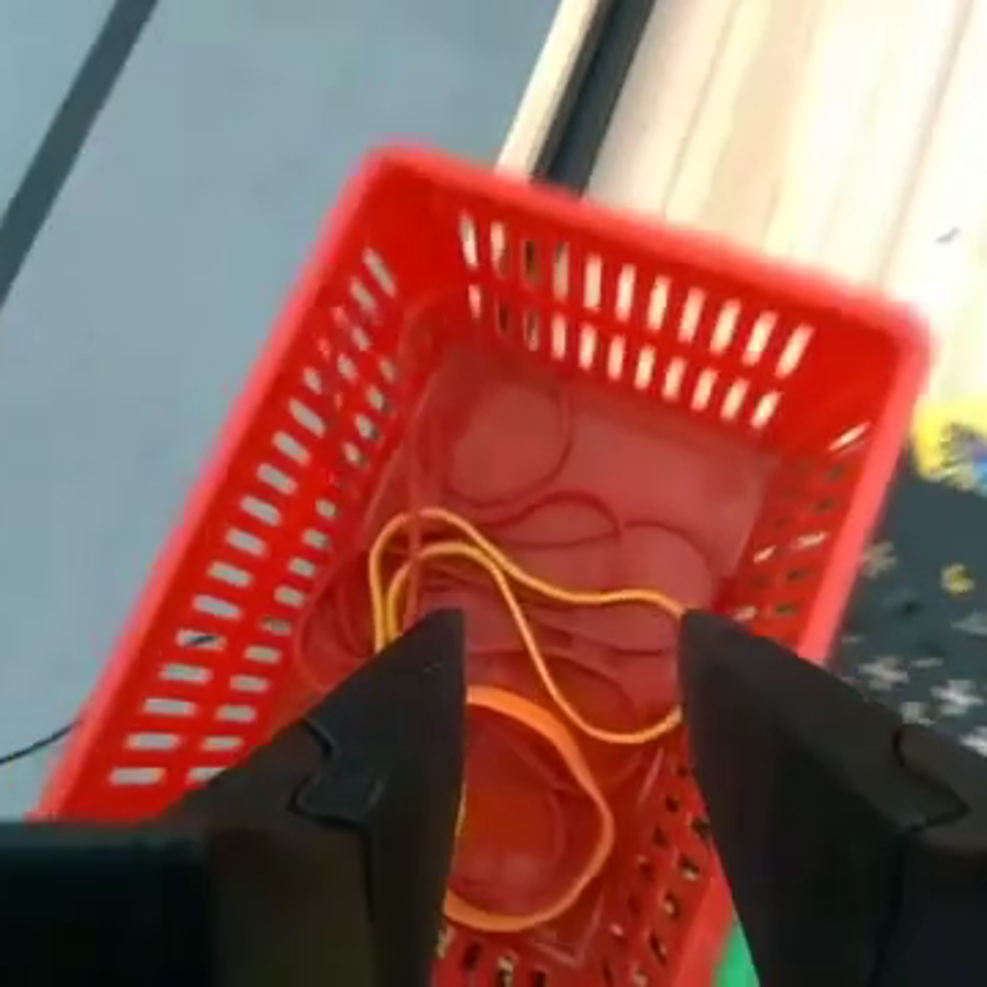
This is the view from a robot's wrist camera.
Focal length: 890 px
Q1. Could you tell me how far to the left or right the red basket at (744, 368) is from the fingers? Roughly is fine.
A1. 4 centimeters to the right

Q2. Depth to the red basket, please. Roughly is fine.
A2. 19 centimeters

